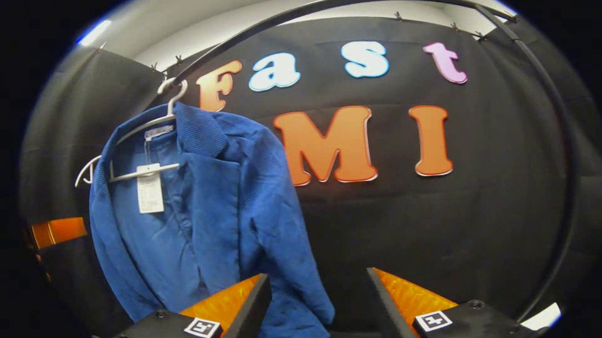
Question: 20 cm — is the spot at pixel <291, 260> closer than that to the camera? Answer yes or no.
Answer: no

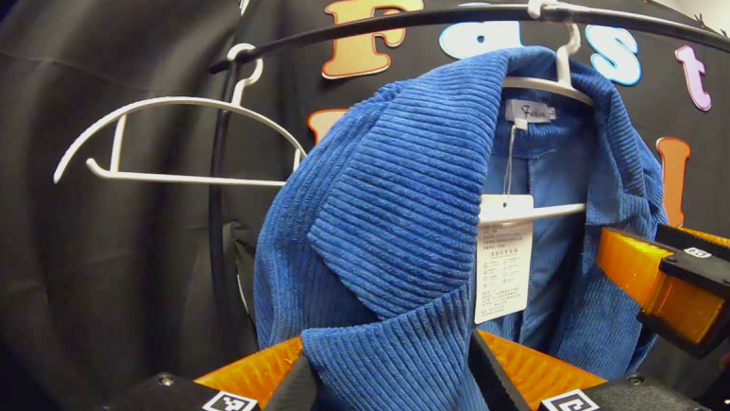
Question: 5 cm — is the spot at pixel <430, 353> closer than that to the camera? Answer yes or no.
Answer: no

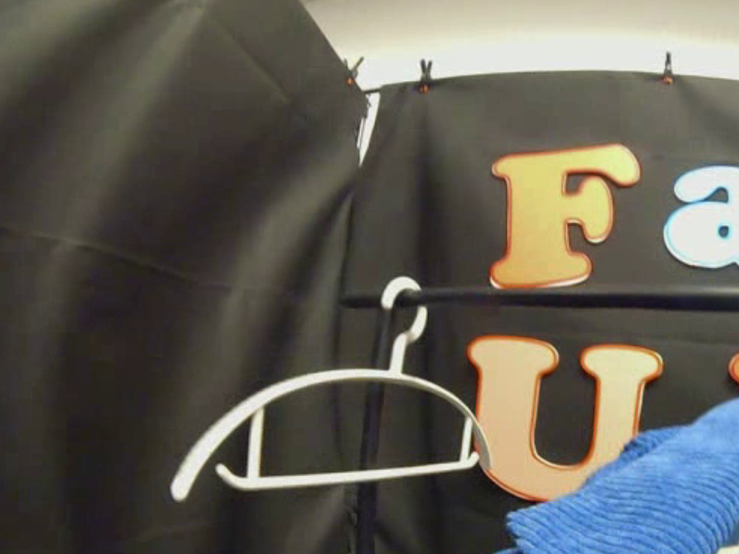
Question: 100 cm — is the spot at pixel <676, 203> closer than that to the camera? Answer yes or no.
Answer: yes

